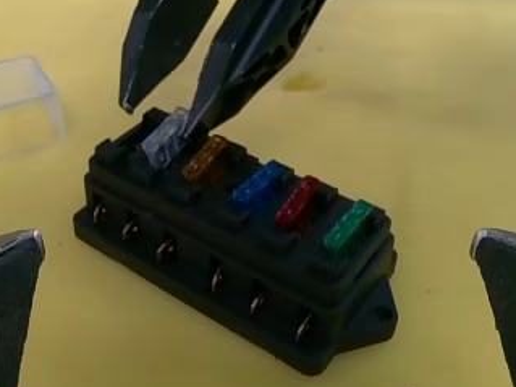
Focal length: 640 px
Edge to edge, the black fuse box seen at (306, 298) spans 5 cm.
From one end to the other, the black fuse box seen at (306, 298) is roughly 10 cm.
